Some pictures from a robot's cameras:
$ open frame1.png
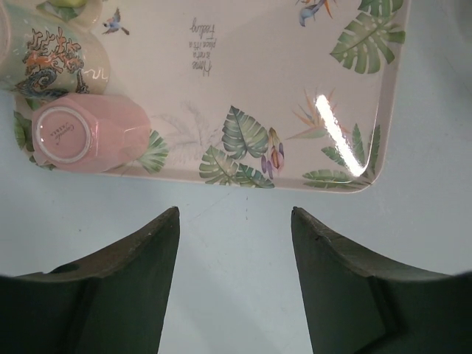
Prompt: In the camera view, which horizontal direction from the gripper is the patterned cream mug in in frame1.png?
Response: left

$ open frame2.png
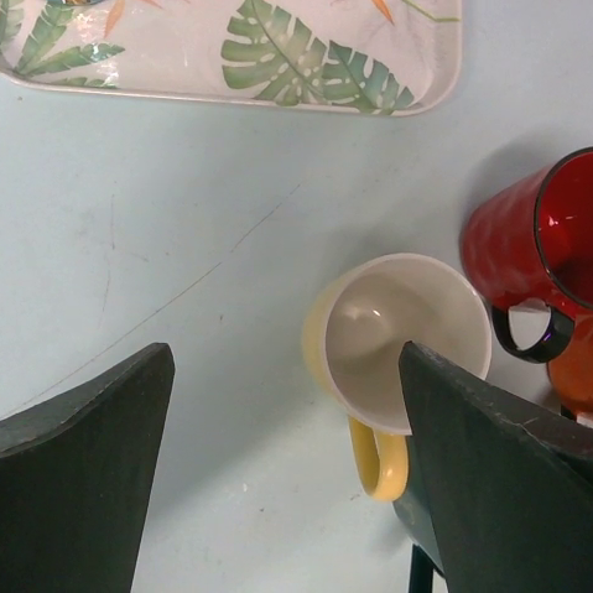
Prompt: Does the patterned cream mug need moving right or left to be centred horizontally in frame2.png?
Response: left

